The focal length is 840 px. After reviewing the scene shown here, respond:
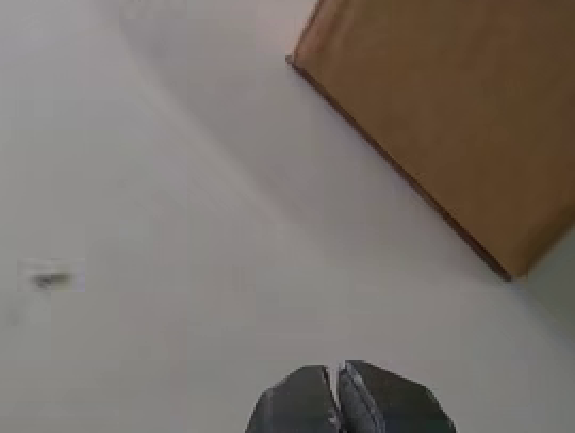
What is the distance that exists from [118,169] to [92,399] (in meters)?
0.048

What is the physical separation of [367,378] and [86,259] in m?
0.070

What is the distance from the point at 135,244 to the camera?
0.483 ft

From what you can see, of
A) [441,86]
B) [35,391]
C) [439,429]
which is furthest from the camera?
[441,86]

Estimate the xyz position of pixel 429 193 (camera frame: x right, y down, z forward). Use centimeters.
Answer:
(3.0, -0.5, 18.3)

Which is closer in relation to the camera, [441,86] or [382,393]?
[382,393]

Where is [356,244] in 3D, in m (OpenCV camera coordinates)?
(0.014, 0.006, 0.169)

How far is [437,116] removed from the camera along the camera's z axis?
0.173 m

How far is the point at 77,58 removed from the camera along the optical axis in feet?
0.555

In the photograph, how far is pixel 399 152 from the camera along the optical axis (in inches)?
7.18

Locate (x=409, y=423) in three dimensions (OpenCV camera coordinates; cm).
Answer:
(1.1, 1.9, 7.6)

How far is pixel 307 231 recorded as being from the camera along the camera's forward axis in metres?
0.166

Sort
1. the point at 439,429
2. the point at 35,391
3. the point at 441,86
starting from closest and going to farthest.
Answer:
1. the point at 439,429
2. the point at 35,391
3. the point at 441,86

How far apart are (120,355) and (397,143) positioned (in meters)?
0.080

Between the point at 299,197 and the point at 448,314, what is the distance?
38 mm

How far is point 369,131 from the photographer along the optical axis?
185 mm

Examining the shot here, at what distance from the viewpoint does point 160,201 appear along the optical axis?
15.6 cm

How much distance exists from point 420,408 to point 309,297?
3.04 inches

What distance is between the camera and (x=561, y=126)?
0.159 m

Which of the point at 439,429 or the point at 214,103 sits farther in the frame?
the point at 214,103

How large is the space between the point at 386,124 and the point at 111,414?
8.9 cm

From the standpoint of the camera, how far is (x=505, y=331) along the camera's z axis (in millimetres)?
169
